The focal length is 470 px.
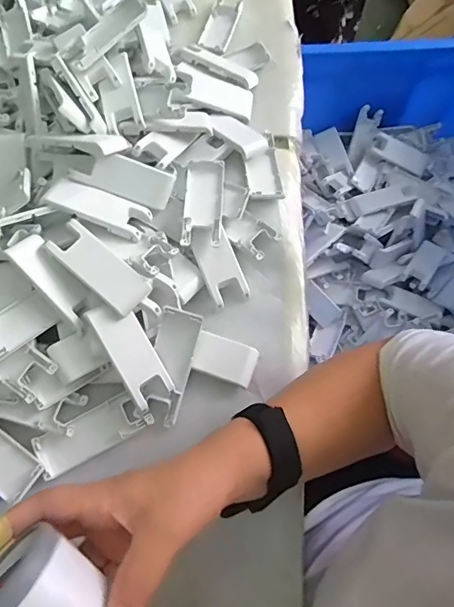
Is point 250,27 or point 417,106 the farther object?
point 417,106

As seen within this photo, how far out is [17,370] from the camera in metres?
0.41

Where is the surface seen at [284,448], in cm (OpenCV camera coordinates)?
(4.0, 10.0, 33.6)

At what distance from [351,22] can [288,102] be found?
0.66m

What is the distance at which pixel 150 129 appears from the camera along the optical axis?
1.580ft

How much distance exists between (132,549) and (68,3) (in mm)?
626

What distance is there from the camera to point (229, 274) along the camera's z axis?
0.47 meters

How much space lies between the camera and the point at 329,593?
31.7cm

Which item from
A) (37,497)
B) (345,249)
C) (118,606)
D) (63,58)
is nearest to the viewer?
(118,606)

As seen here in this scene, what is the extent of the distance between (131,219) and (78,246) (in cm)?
7.0

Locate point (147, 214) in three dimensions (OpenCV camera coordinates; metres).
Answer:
(-0.080, -0.089, 0.456)

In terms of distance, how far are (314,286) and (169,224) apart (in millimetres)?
307

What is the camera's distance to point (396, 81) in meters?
0.71

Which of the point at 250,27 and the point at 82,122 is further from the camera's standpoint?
the point at 250,27

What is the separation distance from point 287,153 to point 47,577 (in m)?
0.46

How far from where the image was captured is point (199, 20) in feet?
1.97

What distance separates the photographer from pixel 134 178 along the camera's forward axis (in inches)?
18.00

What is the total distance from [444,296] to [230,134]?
1.403 ft

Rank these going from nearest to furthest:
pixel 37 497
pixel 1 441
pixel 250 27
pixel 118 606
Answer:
pixel 118 606, pixel 37 497, pixel 1 441, pixel 250 27

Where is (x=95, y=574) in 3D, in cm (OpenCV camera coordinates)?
(-7.2, 14.6, 26.3)

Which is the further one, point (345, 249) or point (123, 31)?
point (345, 249)

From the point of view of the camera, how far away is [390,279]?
72.7cm

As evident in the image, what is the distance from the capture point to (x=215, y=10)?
599 millimetres
